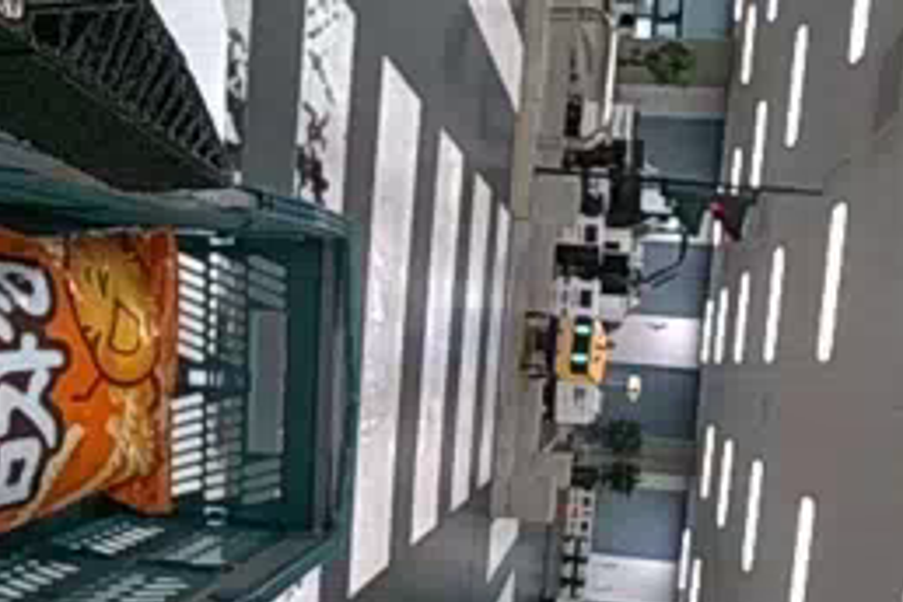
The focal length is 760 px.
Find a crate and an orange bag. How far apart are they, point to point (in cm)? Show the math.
Crate: pixel (103, 575), depth ≈ 37.7 cm
Orange bag: pixel (54, 376), depth ≈ 33.6 cm
Offset in the image plane ≈ 9.8 cm
Depth offset = 37.7 − 33.6 = 4.1 cm
Distance = √(offset in the image plane² + depth offset²) = √(9.8² + 4.1²) = 10.6 cm
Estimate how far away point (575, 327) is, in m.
6.957
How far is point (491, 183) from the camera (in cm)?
539.2
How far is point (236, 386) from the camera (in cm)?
46.4
